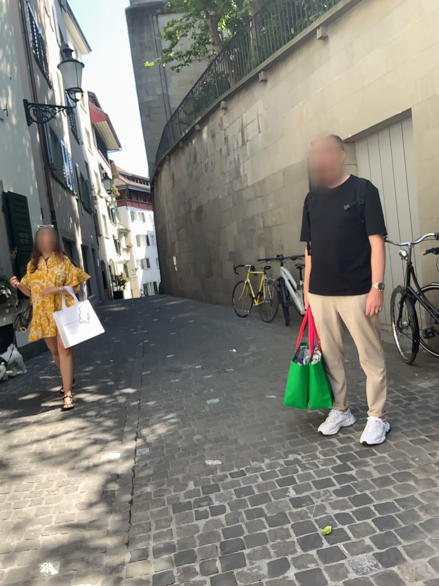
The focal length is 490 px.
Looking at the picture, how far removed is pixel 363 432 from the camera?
118 inches

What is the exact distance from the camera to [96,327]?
16.1ft

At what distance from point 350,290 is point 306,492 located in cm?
117

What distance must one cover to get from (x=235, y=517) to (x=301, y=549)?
1.35 feet

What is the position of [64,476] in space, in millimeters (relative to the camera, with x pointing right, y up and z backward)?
(-972, -1148, -3059)

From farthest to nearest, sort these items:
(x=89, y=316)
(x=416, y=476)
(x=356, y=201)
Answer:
(x=89, y=316) > (x=356, y=201) > (x=416, y=476)

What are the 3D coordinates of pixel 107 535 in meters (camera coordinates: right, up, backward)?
(-0.54, -1.18, -2.37)

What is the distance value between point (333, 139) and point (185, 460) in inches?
86.4

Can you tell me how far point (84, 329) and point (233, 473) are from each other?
102 inches

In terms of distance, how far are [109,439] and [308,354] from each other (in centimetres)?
160

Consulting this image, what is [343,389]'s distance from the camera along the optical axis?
3.24 m

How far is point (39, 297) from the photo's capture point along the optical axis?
183 inches

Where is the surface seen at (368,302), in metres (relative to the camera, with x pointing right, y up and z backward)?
(0.88, -0.06, -2.94)

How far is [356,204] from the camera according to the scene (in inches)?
113

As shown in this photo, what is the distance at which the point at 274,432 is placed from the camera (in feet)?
10.9

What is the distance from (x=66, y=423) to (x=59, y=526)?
163 centimetres

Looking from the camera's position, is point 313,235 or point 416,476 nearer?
point 416,476

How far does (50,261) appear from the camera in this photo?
471 centimetres

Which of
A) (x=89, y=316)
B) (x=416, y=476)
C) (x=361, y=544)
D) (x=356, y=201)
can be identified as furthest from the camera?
(x=89, y=316)

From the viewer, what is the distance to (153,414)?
4129 mm

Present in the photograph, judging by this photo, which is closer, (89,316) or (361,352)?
(361,352)

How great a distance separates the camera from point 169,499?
8.66 ft

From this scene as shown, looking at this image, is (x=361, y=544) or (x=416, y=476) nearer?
(x=361, y=544)
